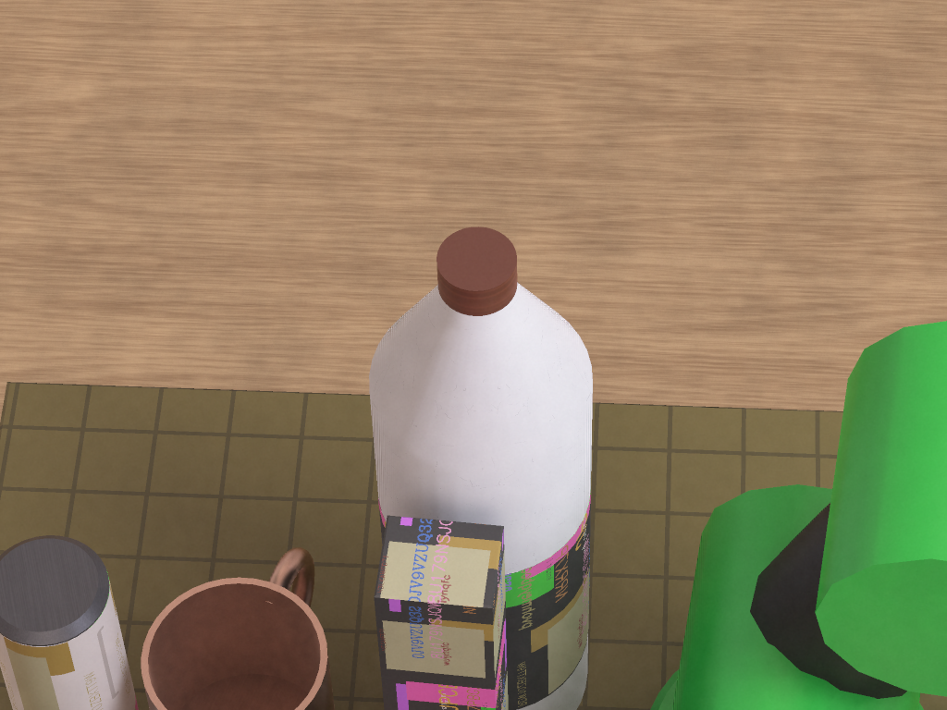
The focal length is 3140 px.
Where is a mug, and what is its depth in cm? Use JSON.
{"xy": [241, 645], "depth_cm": 140.0}
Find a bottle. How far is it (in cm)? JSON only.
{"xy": [497, 447], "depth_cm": 120.4}
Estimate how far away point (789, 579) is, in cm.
122.5
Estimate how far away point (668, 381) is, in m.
2.39
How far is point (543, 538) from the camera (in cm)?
126.2
